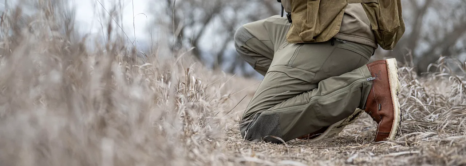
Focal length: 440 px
What's the distance from my viewpoint to the white rubber sole at 394,95?
That's 1.53 m.
Let me know the depth of the brown leather boot at 384,98.
Its depth is about 1.55 m.
Compute the depth of the gray knee patch at 262,129 in camera coordinates.
1.63 m.
What's the z-distance of the olive green pants at 300,81 from the camera?
It's about 1.63 m away.
